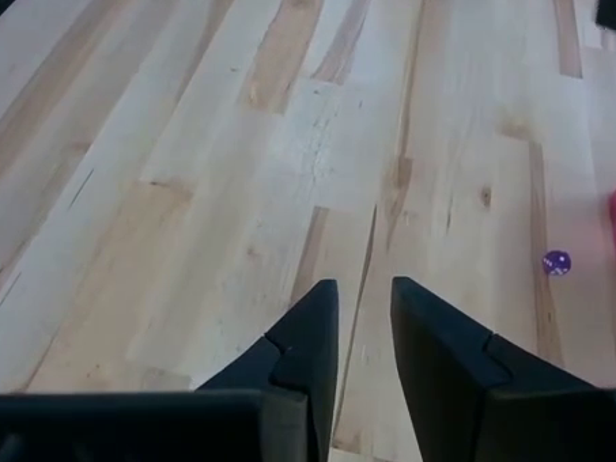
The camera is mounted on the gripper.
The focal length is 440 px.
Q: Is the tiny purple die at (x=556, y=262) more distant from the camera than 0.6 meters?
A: No
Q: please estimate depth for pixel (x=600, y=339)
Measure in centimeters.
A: 28.6 centimeters
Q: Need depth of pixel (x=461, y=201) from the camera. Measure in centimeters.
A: 33.5 centimeters
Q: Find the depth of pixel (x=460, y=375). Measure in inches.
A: 2.5 inches
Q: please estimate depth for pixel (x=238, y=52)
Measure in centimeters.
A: 40.2 centimeters
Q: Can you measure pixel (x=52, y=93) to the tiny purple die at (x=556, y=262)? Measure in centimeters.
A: 40.8 centimeters
